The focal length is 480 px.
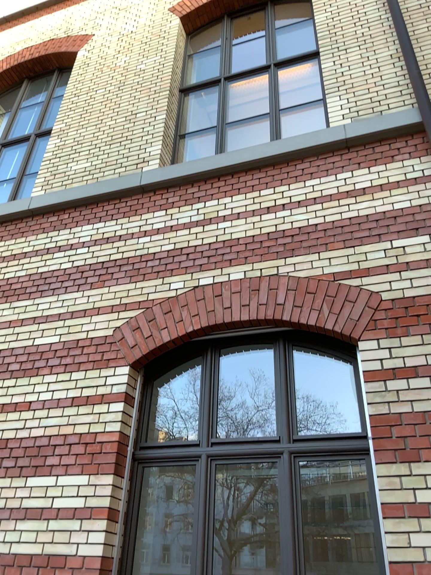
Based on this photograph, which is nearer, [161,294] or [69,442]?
[69,442]

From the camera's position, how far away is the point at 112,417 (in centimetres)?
345

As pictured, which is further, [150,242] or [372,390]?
[150,242]

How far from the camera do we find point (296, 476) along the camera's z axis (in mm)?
3072

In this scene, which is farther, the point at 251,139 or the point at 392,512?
the point at 251,139

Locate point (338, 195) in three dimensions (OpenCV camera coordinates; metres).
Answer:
(1.01, -0.70, 3.88)

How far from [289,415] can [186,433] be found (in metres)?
1.16

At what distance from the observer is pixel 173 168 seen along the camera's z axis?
4613mm

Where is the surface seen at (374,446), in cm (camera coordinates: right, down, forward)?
(96, 99, 287)

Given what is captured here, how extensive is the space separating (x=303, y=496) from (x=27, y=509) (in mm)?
1878

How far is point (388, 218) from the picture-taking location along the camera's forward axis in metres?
3.59

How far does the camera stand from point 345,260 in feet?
11.5

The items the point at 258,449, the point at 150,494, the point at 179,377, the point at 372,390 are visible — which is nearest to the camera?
the point at 372,390

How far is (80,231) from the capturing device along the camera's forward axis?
4672 mm

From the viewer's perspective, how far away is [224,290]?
12.2ft

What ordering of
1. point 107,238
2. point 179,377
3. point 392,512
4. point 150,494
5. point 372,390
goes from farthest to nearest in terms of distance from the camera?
point 107,238 → point 179,377 → point 150,494 → point 372,390 → point 392,512

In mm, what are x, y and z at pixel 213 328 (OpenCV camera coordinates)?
(-10, 350, 3602)

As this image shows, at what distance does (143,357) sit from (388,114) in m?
2.91

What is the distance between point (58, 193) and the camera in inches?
196

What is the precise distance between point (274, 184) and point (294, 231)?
0.57m

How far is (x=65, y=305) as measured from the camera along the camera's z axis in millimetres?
4191

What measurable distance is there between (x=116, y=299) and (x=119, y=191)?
50.0 inches

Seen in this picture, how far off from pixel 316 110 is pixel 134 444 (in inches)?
135
